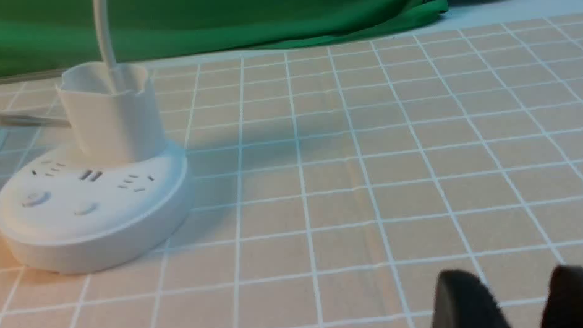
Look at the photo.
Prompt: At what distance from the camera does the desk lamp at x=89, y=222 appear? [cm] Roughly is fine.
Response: It's 35cm away.

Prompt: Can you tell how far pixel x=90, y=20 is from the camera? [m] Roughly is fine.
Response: 0.60m from the camera.

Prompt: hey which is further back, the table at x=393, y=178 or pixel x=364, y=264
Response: The table at x=393, y=178, I'd say.

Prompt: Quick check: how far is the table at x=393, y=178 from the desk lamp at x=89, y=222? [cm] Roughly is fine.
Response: Estimated: 20cm.

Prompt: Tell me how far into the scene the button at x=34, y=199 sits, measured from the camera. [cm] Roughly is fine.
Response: The depth is 37cm.

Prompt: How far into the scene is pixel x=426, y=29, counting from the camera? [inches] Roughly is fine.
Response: Roughly 24in.

